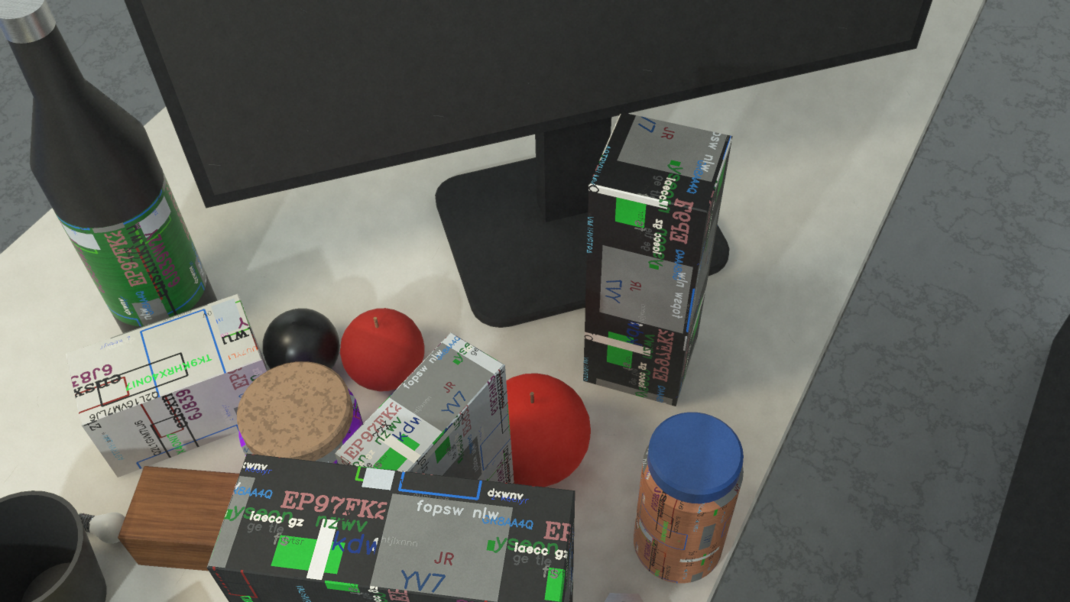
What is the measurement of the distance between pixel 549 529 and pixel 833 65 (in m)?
0.500

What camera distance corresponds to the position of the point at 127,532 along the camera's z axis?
67.2 centimetres

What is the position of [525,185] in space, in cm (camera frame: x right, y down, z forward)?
(-0.8, -10.1, 90.6)

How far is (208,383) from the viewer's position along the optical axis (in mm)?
714

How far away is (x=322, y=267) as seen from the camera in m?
0.866

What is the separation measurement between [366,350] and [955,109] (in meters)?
1.536

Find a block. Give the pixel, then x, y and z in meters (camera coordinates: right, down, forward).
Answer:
(176,516), at (-0.233, 0.141, 0.678)

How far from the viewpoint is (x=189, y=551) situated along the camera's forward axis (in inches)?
26.70

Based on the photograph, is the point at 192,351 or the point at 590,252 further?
the point at 192,351

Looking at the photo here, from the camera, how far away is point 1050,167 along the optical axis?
1.832 meters

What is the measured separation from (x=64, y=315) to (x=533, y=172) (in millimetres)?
406

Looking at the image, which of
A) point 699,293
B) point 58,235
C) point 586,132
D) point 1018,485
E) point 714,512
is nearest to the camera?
point 714,512

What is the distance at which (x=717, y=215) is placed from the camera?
0.691 metres

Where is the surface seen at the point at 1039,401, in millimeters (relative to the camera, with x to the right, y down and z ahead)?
(724, 144, 1492)

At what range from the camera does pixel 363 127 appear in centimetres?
72.8

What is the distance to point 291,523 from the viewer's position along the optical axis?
49.3 cm

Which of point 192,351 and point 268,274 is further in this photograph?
point 268,274

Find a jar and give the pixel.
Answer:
(687, 496)

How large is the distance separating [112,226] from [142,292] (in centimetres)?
7.1
